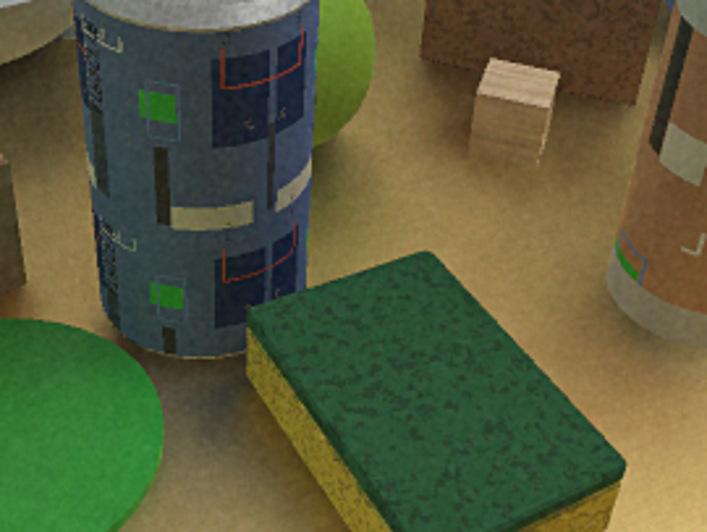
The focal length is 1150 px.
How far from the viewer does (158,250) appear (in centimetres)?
32.9

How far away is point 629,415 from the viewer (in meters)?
0.353

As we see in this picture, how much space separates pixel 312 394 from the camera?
0.314 meters

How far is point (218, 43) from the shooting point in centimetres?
28.6

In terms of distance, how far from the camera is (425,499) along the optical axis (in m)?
0.289

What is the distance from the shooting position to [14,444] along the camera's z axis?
32.7cm

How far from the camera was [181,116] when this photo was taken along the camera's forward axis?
0.980ft
